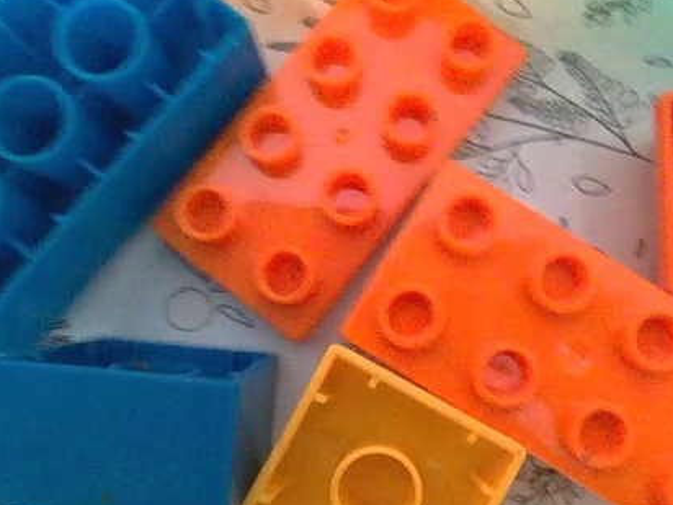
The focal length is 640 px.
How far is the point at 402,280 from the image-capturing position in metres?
0.094

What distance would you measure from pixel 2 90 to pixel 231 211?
0.120 ft

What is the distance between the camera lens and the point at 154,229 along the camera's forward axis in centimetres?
10.9

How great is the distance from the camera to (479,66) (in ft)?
0.345

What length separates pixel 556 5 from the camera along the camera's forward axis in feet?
0.394

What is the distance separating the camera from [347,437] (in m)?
0.091

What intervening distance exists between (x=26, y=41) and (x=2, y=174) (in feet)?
0.071

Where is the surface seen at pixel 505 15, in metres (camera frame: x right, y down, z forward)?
(0.032, -0.044, 0.120)

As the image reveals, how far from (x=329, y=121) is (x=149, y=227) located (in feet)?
0.124

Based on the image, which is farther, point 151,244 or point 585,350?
point 151,244

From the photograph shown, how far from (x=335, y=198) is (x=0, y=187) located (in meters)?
0.049

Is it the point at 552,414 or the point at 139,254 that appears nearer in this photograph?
the point at 552,414

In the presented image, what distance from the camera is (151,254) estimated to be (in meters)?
0.117

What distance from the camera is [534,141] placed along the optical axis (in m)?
0.116

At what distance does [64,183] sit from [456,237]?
6.1 centimetres

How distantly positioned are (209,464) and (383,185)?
0.169 ft

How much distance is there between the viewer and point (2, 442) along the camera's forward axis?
0.082m

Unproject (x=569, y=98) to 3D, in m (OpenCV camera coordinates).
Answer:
(0.043, -0.028, 0.117)

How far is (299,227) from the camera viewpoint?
10.6 centimetres

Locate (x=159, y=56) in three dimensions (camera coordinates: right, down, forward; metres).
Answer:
(-0.027, -0.030, 0.102)

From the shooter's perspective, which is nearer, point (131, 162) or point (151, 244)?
point (131, 162)
